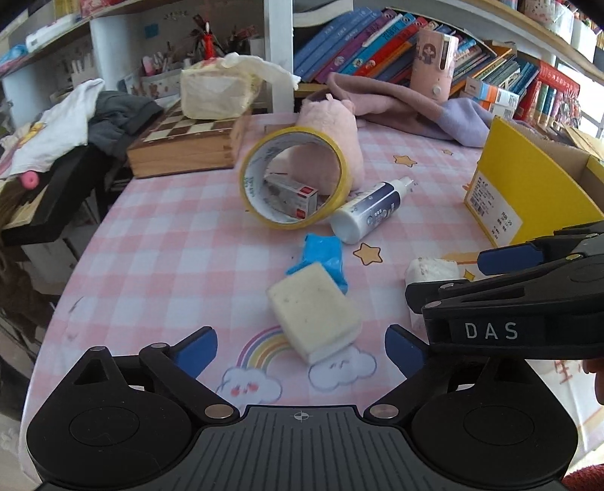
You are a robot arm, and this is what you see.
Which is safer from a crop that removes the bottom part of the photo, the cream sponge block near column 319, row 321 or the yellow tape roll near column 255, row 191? the yellow tape roll
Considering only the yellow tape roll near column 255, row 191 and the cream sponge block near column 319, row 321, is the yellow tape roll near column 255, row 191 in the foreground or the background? the background
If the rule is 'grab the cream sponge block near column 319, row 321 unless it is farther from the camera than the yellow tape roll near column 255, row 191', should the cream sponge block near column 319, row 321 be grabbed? yes
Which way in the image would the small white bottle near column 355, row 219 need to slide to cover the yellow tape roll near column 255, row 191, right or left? left
